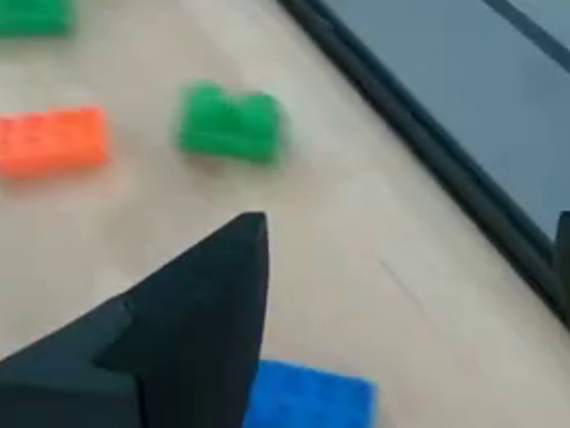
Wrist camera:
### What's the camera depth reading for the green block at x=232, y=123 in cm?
40.5

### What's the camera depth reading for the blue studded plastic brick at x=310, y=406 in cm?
30.1

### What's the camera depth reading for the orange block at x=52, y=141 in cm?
38.6

